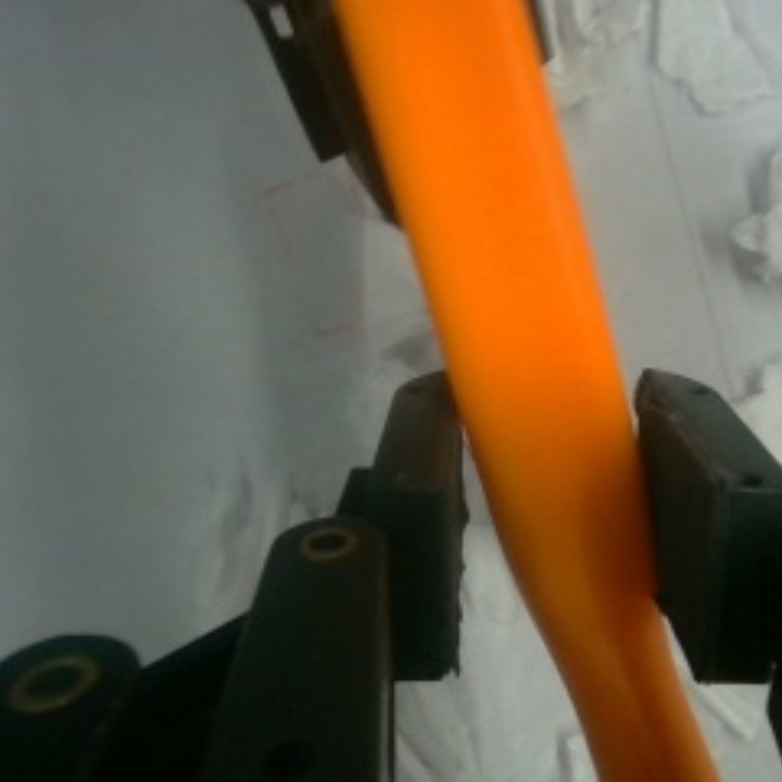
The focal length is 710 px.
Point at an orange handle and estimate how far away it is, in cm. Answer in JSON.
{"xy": [444, 53], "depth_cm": 8.0}
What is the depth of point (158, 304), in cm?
17.6
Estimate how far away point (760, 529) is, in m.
0.07
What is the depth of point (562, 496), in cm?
9.0
